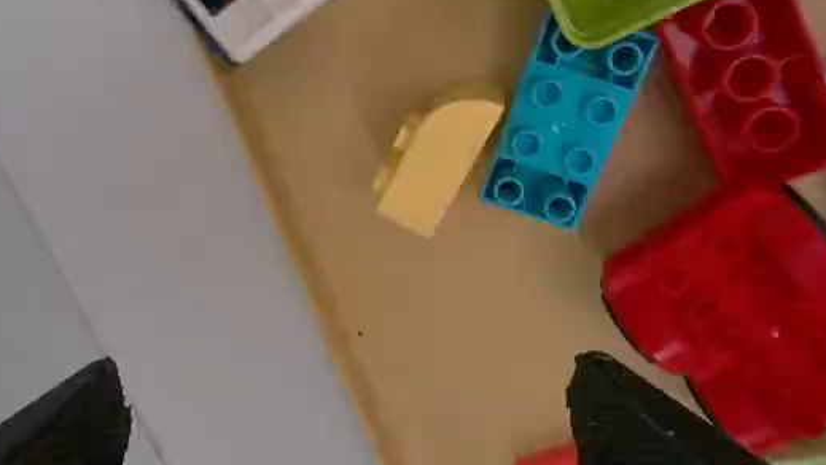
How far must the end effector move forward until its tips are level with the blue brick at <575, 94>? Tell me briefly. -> The approach-axis offset between the TCP and the blue brick at <575, 94> is 10.7 cm.
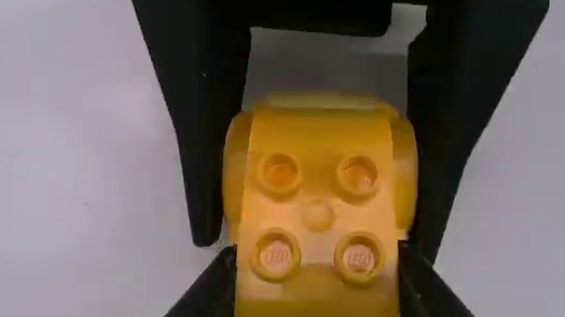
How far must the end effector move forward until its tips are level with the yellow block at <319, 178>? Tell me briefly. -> The approach-axis offset between the TCP and the yellow block at <319, 178> is 0.6 cm.
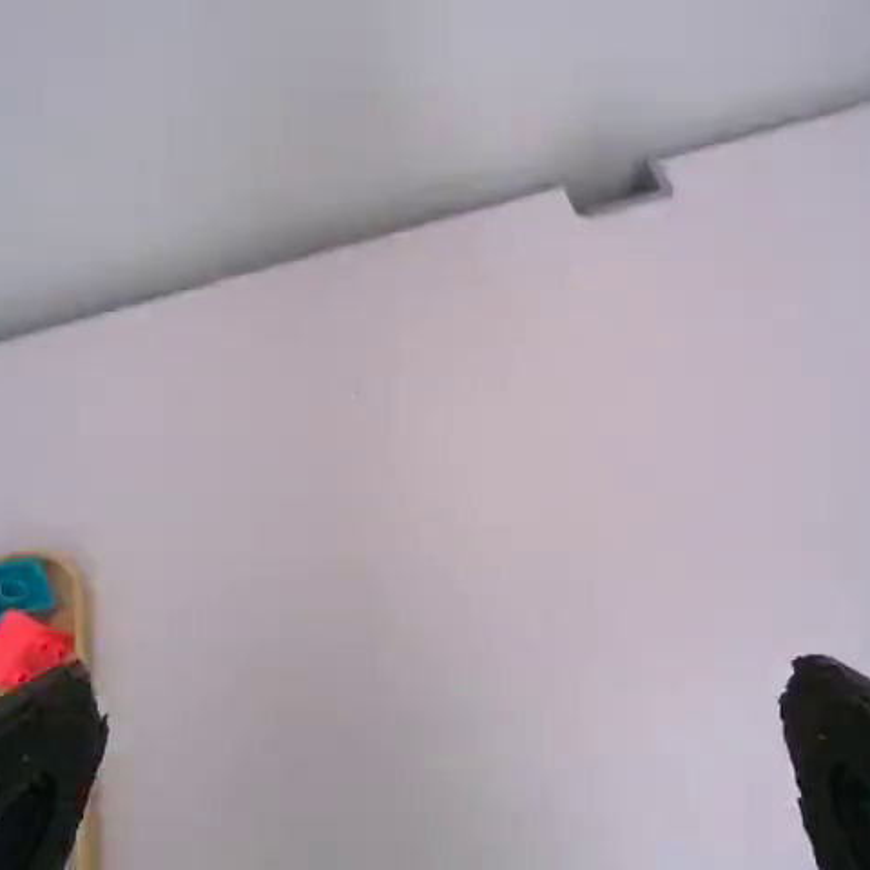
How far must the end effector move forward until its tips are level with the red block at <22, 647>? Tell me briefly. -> The approach-axis offset between the TCP and the red block at <22, 647> is 18.3 cm.
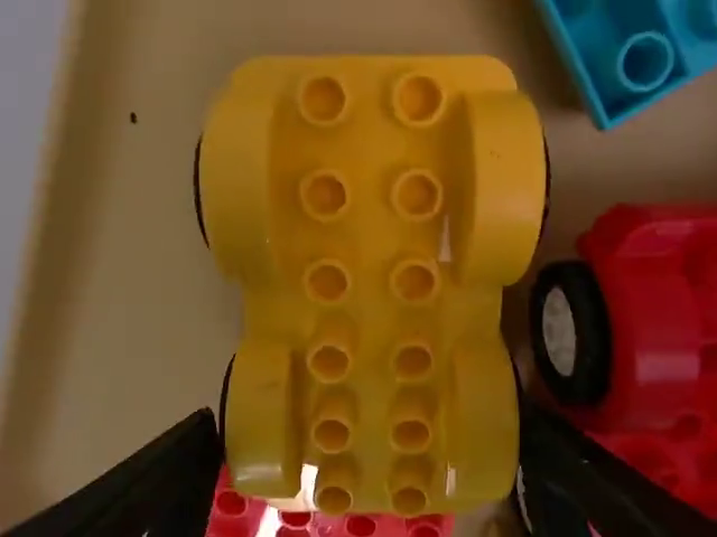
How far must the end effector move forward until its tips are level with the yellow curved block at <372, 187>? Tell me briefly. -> The approach-axis offset between the TCP and the yellow curved block at <372, 187> is 0.7 cm.
